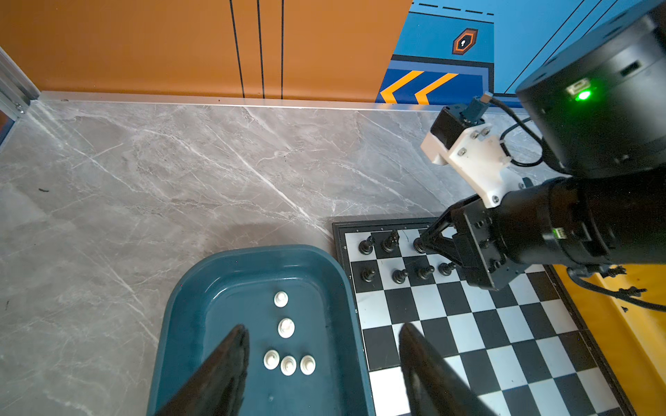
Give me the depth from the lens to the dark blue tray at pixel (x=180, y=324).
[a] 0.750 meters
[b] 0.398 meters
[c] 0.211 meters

[c]

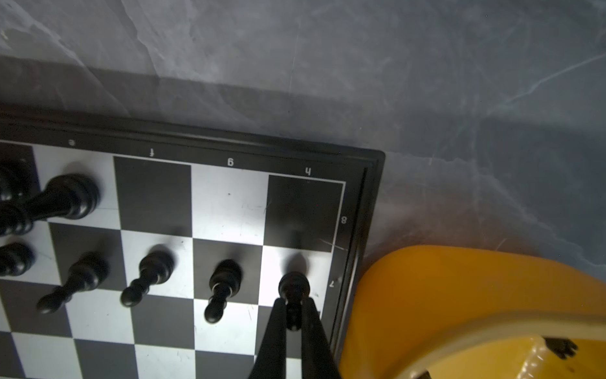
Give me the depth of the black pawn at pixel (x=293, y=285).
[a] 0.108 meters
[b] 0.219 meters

[a]

